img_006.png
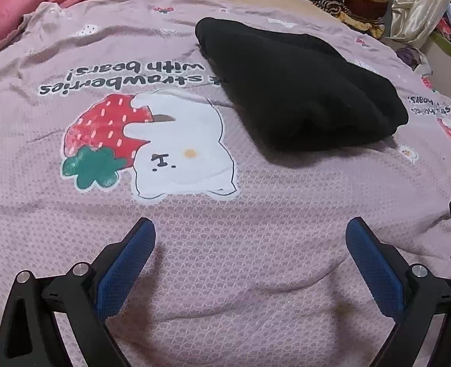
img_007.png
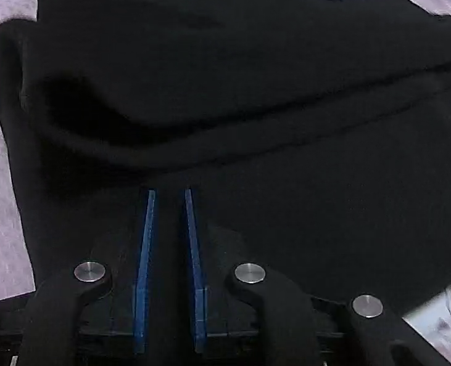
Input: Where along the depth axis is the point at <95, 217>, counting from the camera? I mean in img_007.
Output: 12.7 centimetres
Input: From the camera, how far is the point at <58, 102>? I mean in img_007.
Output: 12.8 centimetres
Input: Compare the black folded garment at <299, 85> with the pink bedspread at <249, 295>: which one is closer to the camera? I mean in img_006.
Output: the pink bedspread
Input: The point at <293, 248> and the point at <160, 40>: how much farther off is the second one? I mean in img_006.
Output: 16.3 centimetres
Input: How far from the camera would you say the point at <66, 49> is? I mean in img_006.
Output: 25.3 centimetres
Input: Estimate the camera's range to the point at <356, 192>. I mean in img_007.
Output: 17.0 centimetres
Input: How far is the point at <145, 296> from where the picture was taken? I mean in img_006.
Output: 11.2 centimetres
